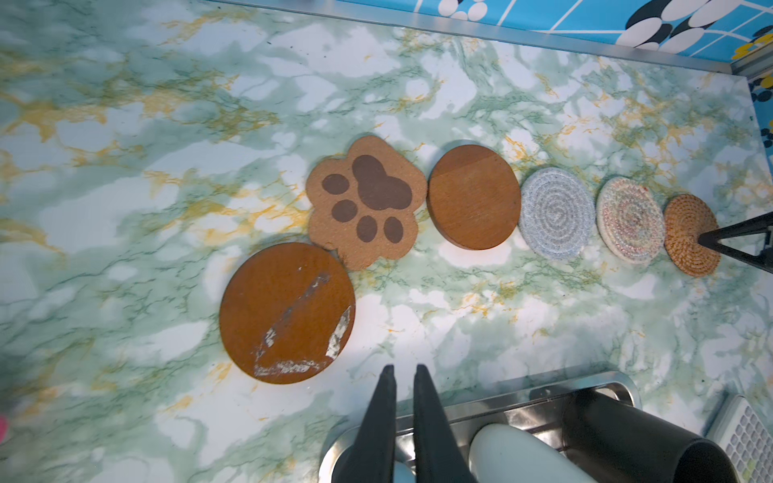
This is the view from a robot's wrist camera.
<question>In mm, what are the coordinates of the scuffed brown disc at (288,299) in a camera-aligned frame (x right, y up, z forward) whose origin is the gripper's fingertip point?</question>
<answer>(-97, -9, 142)</answer>
